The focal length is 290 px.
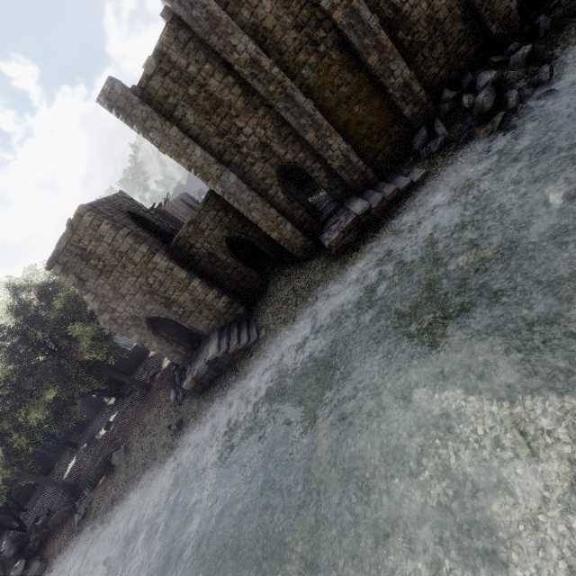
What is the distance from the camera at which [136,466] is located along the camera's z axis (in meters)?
18.8

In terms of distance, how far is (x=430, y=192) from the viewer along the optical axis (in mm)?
13531

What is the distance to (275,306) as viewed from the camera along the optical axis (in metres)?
17.5

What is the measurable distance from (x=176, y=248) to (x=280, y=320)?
7.61 metres

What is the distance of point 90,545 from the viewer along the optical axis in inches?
707

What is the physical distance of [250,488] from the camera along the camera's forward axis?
11.7m

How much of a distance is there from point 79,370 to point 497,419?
76.0 feet

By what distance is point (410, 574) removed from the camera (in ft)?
21.6

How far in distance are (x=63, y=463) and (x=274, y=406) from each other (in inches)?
1355

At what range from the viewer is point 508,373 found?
7.51m

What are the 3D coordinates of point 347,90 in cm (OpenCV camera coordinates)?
(295, -975, 1421)

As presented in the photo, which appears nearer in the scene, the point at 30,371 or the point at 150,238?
the point at 150,238

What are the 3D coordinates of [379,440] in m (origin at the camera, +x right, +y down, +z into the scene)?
(2.85, 4.75, 8.98)

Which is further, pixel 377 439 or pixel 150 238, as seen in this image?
pixel 150 238

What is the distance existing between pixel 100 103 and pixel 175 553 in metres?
20.2

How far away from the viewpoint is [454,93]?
1410 cm

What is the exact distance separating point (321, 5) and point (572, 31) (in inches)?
427

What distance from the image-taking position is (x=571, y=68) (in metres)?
11.6

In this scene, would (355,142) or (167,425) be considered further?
(167,425)

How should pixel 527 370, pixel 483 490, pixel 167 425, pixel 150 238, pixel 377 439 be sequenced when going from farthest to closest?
pixel 167 425 > pixel 150 238 > pixel 377 439 > pixel 527 370 > pixel 483 490

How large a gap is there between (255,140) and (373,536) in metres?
16.2

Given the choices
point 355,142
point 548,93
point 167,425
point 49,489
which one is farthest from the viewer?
point 49,489

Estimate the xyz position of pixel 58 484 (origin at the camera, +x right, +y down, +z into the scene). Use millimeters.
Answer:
(-17758, 15246, 22328)
